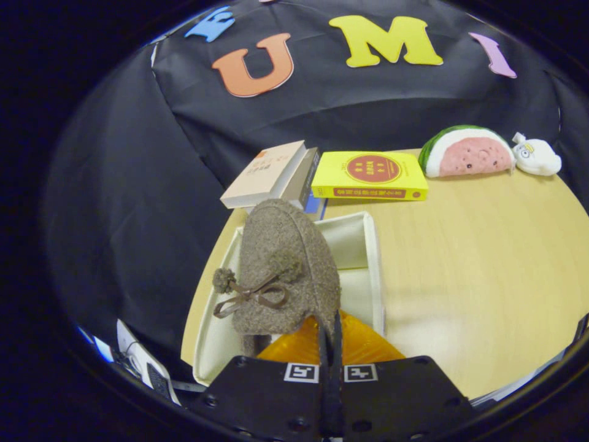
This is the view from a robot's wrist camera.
Query: Please tell me the depth of the point at column 296, row 354 as seen from the camera. [inches] A rough figure will do.
Result: 3
Query: Please tell me the depth of the open white storage box at pixel column 369, row 245 as seen from the camera. [inches] A rough figure will do.
Result: 7
Query: Please tell me the depth of the yellow book at pixel column 372, row 176 as seen from the camera. [inches] A rough figure will do.
Result: 16
Query: Please tell me the depth of the watermelon-slice plush at pixel column 467, row 152 as seen from the camera. [inches] A rough figure will do.
Result: 12
Query: Please tell me the depth of the wooden table at pixel column 480, row 263 as seen from the camera. [inches] A rough figure will do.
Result: 9
Query: Please tell me the depth of the point at column 342, row 82 as seen from the camera. [inches] A rough figure will do.
Result: 20
Query: Tell me the distance from the viewpoint to the point at column 414, row 113. [inches] A rough figure will do.
Result: 20
Query: Depth estimate for the point at column 213, row 137, please. [inches] A rough figure will do.
Result: 30
